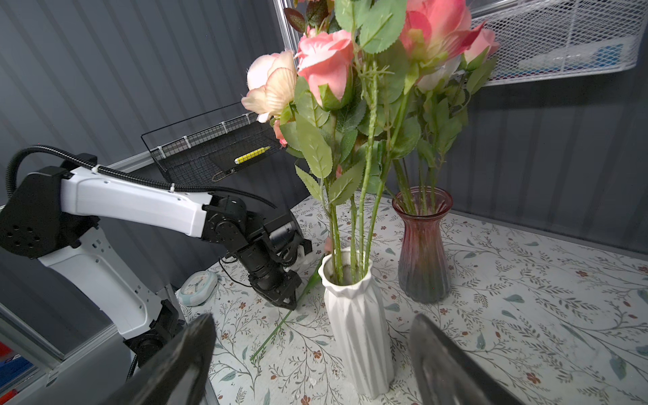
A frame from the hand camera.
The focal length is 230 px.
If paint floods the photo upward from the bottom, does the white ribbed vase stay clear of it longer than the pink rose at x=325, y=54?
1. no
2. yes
1
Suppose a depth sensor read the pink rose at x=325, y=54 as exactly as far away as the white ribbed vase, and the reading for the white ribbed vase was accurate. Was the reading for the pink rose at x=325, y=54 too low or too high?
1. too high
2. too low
1
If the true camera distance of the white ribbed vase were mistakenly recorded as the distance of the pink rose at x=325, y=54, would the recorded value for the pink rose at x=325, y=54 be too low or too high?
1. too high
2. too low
1
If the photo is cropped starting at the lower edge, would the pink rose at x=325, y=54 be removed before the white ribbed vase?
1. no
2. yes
1
